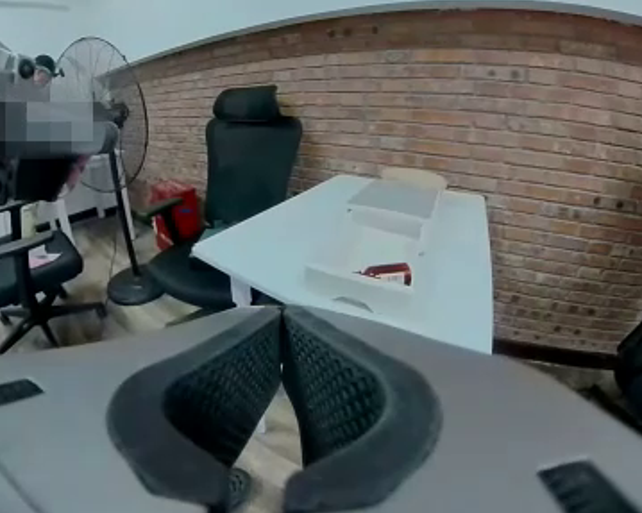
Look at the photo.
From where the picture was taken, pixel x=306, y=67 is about 102.5 cm away.
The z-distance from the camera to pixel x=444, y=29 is 74.6 cm.
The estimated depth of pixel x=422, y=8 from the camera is 68.2 cm.
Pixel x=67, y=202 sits 194.0 cm from the camera.
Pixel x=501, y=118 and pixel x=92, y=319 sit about 214.1 cm from each other.
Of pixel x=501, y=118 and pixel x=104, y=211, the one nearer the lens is pixel x=501, y=118.
